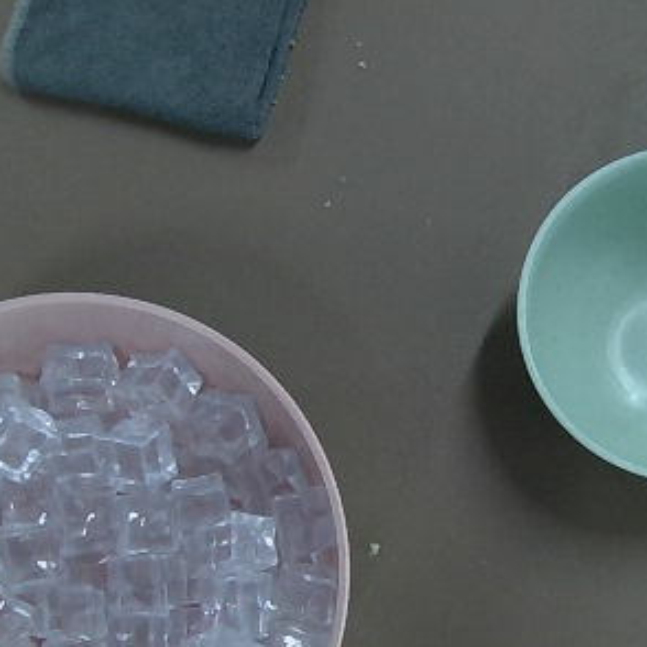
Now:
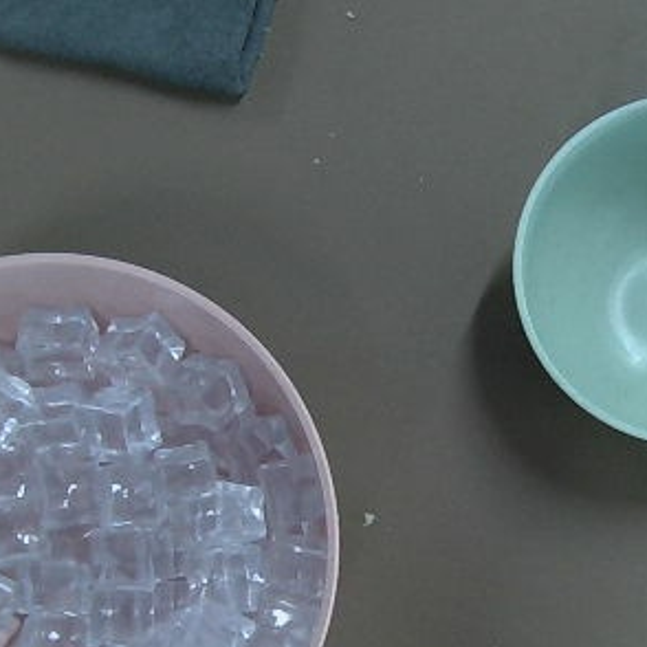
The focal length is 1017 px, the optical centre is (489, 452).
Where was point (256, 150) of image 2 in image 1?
[270, 193]
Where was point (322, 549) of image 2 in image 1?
[331, 578]
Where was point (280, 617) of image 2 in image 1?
[291, 643]
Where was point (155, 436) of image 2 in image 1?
[171, 468]
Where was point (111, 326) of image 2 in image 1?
[131, 362]
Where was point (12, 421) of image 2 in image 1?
[34, 452]
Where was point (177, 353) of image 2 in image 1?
[194, 387]
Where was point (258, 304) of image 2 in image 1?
[270, 340]
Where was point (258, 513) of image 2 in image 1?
[270, 543]
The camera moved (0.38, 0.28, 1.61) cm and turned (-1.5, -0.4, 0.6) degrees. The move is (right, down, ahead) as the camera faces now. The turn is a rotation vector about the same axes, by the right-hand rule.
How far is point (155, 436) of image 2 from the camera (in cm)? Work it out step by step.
Same point in image 1: (171, 468)
Lens distortion: small
Corrected for the turn = (171, 468) rotated by (1.5, 0.4, -0.6) degrees = (179, 445)
Shift in x = 179 - 155 = 24 px
Pixels from centre = 179 - 489 = -310 px
Depth = (focal length * move right - pixels from centre * move ahead) / shift = (1017 * 0.38 - (-310) * 1.61) / 24 = (386.46 - (-499.1)) / 24 = 885.56 / 24 = 36.9 cm
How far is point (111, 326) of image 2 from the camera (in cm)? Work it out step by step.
Same point in image 1: (131, 362)
Lens distortion: small
Corrected for the turn = (131, 362) rotated by (1.5, 0.4, -0.6) degrees = (137, 339)
Shift in x = 137 - 111 = 26 px
Pixels from centre = 137 - 489 = -352 px
Depth = (focal length * move right - pixels from centre * move ahead) / shift = (1017 * 0.38 - (-352) * 1.61) / 26 = (386.46 - (-566.72)) / 26 = 953.18 / 26 = 36.7 cm
